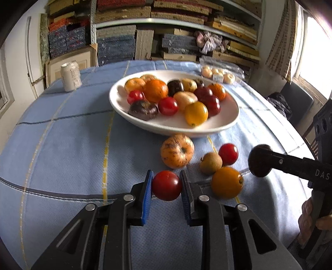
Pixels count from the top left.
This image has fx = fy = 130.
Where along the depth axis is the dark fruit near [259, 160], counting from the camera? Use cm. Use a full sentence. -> The camera is separated from the dark fruit near [259, 160] by 12.0 cm.
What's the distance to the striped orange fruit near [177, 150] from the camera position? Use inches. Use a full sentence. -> Relative to the camera, the striped orange fruit near [177, 150] sits at a depth of 5.4 in.
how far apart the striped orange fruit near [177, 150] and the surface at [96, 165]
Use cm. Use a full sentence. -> The Euclidean distance from the striped orange fruit near [177, 150] to the surface at [96, 165] measures 10.6 cm.
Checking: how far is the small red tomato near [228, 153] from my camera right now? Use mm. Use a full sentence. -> The camera sees the small red tomato near [228, 153] at a depth of 156 mm.
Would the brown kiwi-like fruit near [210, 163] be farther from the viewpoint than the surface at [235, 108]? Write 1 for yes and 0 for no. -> 0
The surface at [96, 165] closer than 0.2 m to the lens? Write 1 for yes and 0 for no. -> 1
